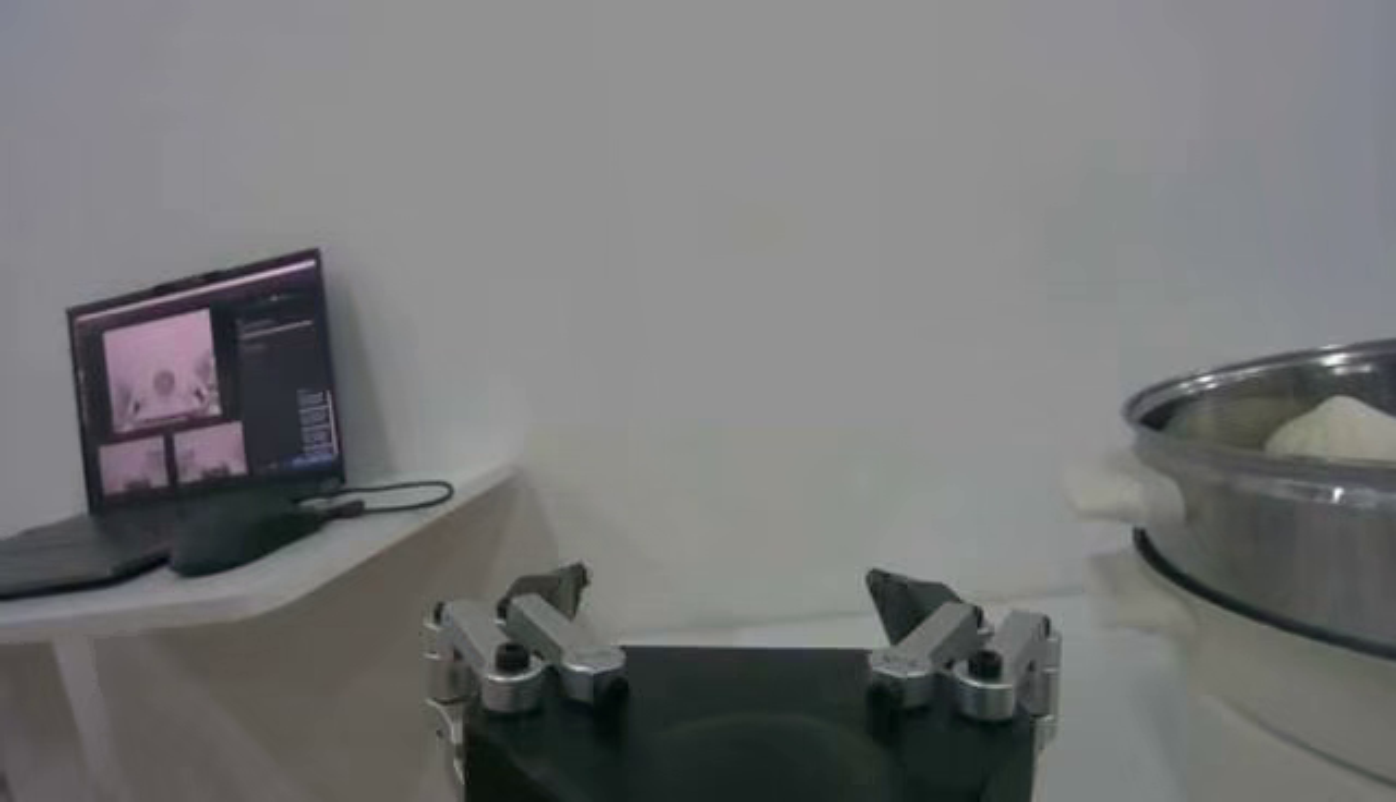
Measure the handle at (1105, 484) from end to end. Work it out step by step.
True span ~ 5.5 cm
Edges: (1063, 478), (1181, 496)
Apparent span = sqrt((1181 - 1063)**2 + (496 - 478)**2) = 119 px
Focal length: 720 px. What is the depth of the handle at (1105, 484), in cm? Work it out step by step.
Depth = focal length * true span / apparent span = 720 * 5.5 / 119 = 33.3 cm
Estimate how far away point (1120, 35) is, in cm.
60.4
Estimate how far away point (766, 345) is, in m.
0.699
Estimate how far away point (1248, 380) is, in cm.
42.9
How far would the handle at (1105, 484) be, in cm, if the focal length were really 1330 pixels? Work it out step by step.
Depth = focal length * true span / apparent span = 1330 * 5.5 / 119 = 61.5 cm
